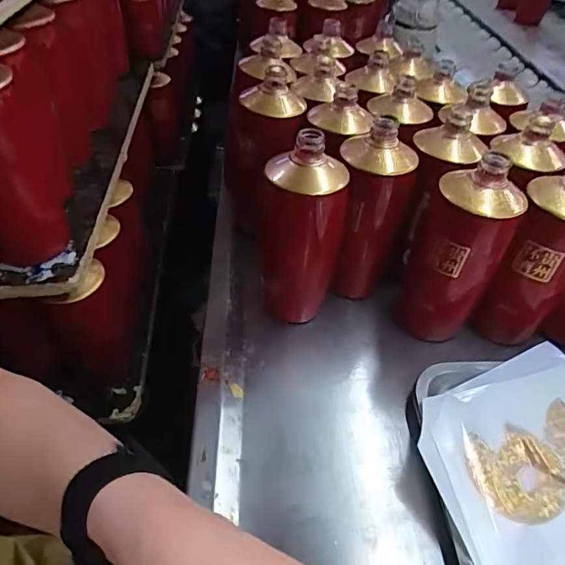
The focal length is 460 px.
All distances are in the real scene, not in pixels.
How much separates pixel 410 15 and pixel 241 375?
2.945ft

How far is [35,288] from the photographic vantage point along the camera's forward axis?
43.9 cm

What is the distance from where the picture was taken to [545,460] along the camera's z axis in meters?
0.407

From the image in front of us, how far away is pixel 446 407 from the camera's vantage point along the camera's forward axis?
1.415ft

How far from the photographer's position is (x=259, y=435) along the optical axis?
417mm

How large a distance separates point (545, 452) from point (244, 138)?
0.456 m

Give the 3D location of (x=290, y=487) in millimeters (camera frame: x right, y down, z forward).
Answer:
(7, 171, 384)

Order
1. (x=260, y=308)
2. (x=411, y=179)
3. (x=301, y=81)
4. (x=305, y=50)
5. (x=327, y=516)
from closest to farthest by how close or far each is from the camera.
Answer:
(x=327, y=516), (x=411, y=179), (x=260, y=308), (x=301, y=81), (x=305, y=50)

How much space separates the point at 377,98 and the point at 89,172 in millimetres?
373

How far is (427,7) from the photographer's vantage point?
1013 millimetres

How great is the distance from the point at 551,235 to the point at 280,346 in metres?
0.285

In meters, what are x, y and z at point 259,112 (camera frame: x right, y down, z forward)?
(-0.026, -0.189, 0.514)

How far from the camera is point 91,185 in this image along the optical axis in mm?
549

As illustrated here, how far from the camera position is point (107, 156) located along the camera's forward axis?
626 mm

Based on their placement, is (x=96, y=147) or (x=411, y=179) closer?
(x=411, y=179)

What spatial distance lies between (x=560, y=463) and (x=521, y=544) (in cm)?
9.0

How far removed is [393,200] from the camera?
0.471 metres

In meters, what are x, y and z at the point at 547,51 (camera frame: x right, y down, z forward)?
(0.782, -0.682, 1.360)

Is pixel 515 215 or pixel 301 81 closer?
pixel 515 215

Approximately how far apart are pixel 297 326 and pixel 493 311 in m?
0.211

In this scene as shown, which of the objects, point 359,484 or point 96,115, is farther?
point 96,115

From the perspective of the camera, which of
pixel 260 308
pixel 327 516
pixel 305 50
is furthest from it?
pixel 305 50

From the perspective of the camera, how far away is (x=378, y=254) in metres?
0.541
